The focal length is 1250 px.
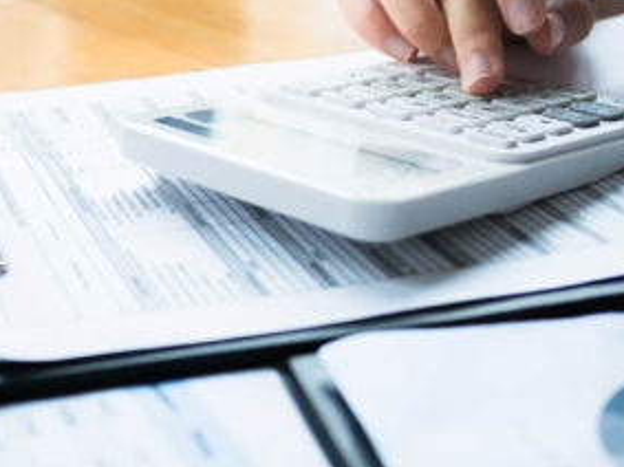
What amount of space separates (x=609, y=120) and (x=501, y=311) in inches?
4.9

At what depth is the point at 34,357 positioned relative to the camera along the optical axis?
0.97 feet

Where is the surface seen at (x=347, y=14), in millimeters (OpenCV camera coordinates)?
(15, -96, 553)

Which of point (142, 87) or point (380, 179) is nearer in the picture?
point (380, 179)

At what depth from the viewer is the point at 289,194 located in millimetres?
353

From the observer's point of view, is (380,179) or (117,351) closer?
(117,351)

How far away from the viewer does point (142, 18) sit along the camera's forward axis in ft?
2.19

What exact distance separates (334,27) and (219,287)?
339 millimetres

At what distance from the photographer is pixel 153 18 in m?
0.67

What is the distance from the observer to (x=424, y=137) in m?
0.40

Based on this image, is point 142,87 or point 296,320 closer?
point 296,320

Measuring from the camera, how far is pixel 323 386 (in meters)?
0.30

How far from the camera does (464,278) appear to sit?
1.15ft

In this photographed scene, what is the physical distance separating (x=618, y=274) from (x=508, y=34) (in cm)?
21

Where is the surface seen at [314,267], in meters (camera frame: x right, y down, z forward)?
(0.00, 0.01, 0.35)

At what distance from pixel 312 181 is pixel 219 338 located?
0.06 meters

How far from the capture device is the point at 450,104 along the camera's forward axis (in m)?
0.44

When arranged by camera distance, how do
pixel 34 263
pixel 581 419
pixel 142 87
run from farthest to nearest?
pixel 142 87 > pixel 34 263 > pixel 581 419

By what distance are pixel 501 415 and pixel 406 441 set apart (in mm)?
24

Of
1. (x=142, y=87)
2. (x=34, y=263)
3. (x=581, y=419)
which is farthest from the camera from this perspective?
(x=142, y=87)

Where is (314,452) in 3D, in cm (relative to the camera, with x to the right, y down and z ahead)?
(0, 5, 27)

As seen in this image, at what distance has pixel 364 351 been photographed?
11.9 inches

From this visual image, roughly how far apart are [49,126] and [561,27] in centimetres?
22
